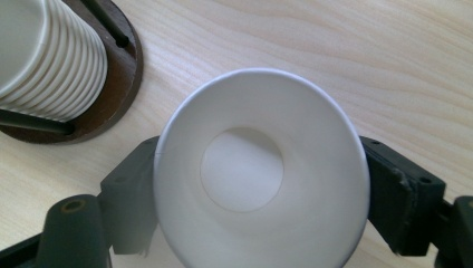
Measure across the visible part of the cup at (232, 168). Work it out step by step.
Physical size ≈ 7.0 cm
Edge pixels: (155, 168), (366, 168)
Apparent size = 366 - 155 = 211 px
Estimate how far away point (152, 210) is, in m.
0.08
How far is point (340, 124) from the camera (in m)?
0.09
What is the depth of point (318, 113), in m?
0.09
